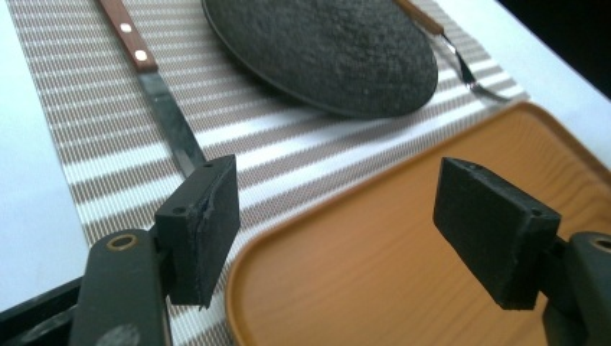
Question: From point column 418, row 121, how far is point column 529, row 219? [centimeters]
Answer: 21.5 cm

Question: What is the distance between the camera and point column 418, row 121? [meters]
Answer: 0.270 m

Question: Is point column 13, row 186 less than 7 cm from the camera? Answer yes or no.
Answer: No

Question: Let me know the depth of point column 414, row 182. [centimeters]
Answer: 22.3 cm

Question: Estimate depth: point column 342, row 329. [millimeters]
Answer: 153 mm

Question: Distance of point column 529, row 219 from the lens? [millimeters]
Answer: 68 mm

